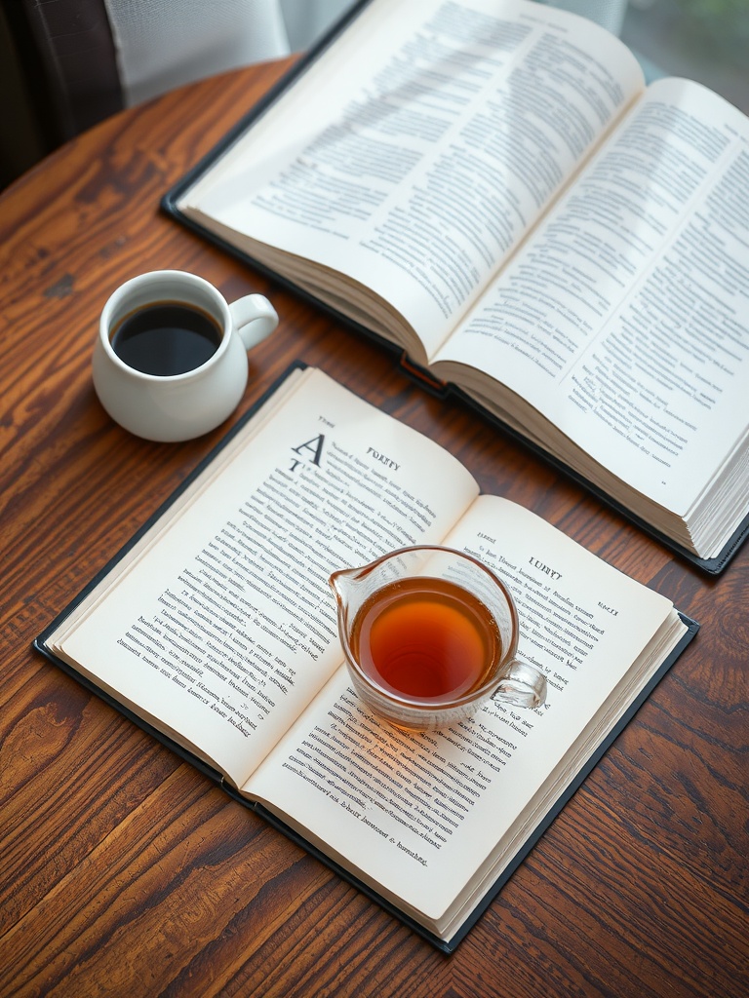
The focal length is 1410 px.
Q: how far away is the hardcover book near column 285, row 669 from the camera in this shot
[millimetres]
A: Estimated at 771 millimetres.
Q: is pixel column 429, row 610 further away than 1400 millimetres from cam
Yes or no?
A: no
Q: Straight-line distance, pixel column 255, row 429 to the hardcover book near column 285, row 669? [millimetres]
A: About 147 millimetres, straight-line.
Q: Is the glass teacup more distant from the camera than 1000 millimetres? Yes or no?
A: no
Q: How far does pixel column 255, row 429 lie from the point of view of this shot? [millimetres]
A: Roughly 828 millimetres from the viewpoint.
